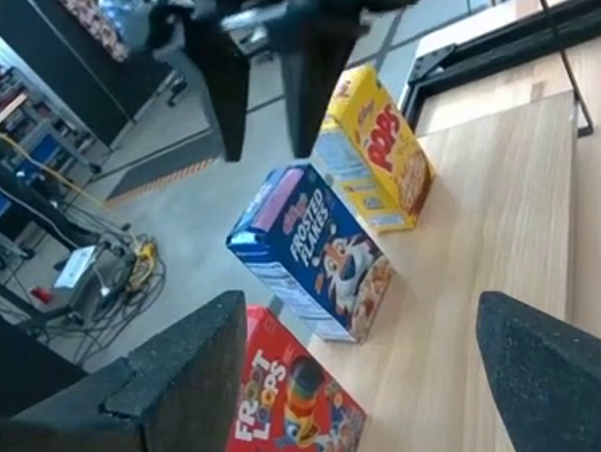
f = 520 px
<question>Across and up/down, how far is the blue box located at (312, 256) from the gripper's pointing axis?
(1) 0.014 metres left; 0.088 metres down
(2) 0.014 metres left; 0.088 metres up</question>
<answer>1</answer>
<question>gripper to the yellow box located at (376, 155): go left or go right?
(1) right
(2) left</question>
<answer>1</answer>
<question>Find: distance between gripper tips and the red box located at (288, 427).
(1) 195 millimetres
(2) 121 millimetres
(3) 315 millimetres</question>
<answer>1</answer>
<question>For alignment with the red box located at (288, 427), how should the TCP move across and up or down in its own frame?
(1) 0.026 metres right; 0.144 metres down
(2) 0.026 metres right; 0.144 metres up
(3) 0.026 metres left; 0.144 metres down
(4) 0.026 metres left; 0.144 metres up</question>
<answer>3</answer>
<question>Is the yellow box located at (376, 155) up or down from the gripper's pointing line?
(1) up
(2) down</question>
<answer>2</answer>
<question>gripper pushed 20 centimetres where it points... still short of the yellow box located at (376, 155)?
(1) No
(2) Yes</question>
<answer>2</answer>
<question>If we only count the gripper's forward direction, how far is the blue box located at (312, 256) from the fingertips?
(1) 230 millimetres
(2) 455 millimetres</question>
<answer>1</answer>
